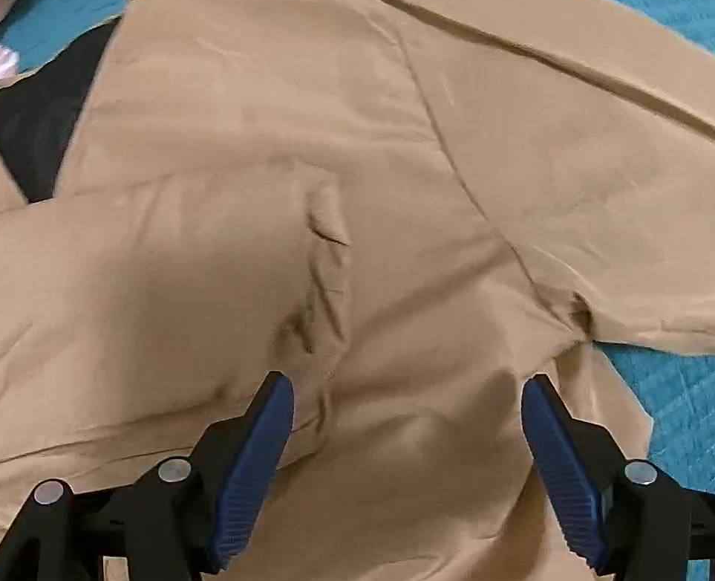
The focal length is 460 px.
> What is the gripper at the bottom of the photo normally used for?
It is used for grasping and holding objects.
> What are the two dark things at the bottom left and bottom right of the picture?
Gripper fingers with blue pads
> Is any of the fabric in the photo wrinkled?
Yes, it is wrinkled.
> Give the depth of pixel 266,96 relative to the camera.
About 191 mm
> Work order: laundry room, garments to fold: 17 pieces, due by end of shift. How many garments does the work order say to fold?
17 pieces
